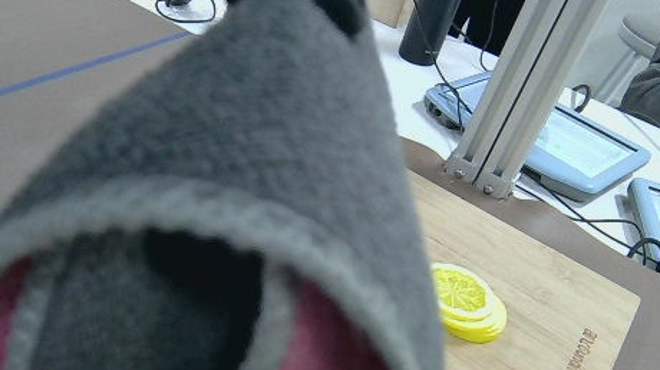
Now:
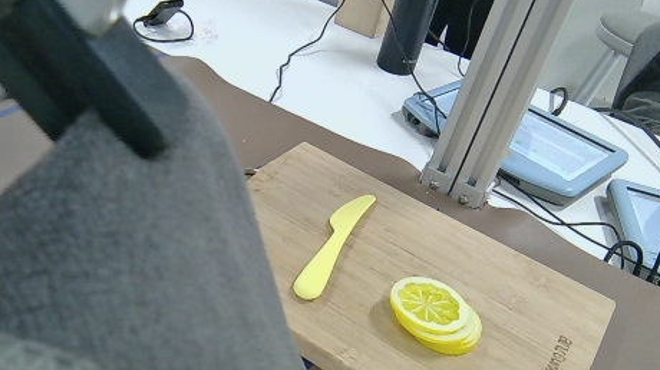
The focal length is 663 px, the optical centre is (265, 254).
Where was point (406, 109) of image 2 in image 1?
[428, 99]
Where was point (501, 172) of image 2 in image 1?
[524, 166]
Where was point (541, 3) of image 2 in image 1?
out of view
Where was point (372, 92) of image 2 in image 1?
[394, 81]
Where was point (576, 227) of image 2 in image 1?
[596, 224]
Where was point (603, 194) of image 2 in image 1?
[624, 193]
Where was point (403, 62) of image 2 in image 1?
[426, 52]
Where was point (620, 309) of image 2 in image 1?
[644, 305]
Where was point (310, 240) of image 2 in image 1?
hidden
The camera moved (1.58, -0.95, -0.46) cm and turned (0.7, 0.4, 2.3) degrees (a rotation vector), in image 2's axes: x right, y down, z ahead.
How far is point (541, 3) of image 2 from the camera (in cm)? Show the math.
In image 1: out of view, so can't triangulate
Depth ≈ 55.1 cm
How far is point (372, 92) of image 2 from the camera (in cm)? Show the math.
In image 1: (394, 81)
Lens distortion: small
Without the rotation = (394, 81) rotated by (-0.7, -0.4, -2.3) degrees = (382, 85)
Shift in x = 382 - 372 = 10 px
Pixels from centre = 382 - 265 = 117 px
Depth = (focal length * move right - pixels from centre * move ahead) / shift = (663 * 1.58 - 117 * (-0.46)) / 10 = (1047.54 - (-53.82)) / 10 = 1101.36 / 10 = 110.1 cm
